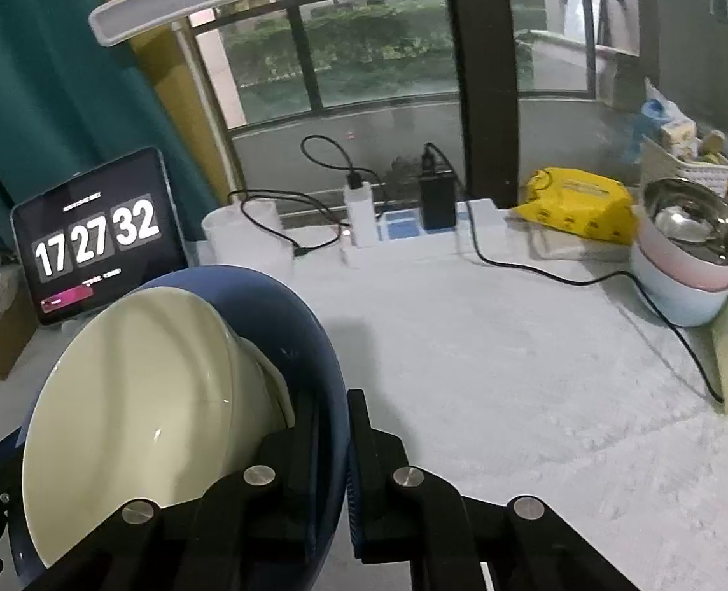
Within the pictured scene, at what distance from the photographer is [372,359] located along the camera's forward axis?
333 mm

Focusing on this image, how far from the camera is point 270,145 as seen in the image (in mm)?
562

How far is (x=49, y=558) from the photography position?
7.5 centimetres

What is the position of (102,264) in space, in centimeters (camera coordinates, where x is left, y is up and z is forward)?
(32.6, 4.0, 41.3)

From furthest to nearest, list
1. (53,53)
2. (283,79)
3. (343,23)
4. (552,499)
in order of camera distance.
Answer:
(283,79) > (343,23) > (53,53) > (552,499)

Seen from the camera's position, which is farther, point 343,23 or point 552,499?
point 343,23

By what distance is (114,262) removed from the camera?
41.7 centimetres

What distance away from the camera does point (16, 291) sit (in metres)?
0.380

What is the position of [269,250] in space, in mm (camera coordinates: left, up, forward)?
(109, 52, 442)

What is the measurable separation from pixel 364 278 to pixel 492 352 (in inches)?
6.35

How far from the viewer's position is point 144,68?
0.330 m

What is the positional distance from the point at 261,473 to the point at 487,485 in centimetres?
20.9

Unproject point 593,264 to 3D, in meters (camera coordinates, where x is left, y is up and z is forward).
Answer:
(-0.251, 0.033, 0.374)

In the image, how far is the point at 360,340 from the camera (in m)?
0.352

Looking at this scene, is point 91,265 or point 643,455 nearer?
point 643,455

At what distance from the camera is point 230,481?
7.4 cm

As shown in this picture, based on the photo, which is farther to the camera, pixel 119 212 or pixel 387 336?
pixel 119 212

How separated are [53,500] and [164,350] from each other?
0.083 metres

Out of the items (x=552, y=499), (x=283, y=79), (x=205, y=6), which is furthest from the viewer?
(x=283, y=79)

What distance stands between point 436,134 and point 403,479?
1.893 ft

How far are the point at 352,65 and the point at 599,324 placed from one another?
0.454 metres

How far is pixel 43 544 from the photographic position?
0.257 feet

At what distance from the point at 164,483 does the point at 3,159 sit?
57.1cm
